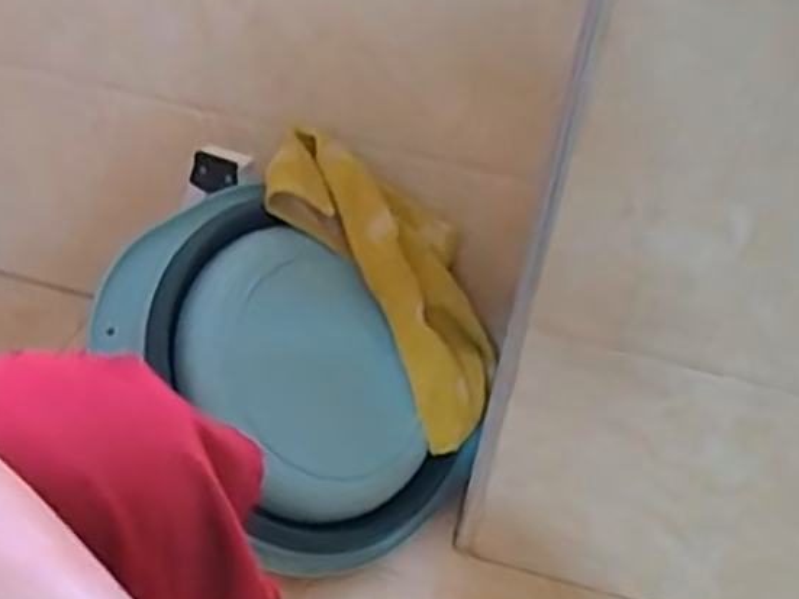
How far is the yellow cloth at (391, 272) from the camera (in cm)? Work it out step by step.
Endpoints: (291, 129), (482, 418)
Real size ≈ 34.0 cm
Apparent size = √((482 − 291)² + (418 − 129)²) = 346 px
Focal length ≈ 960 px
Distance from the camera = focal length × real size ÷ apparent size = 960 × 34.0 ÷ 346 = 94.3 cm
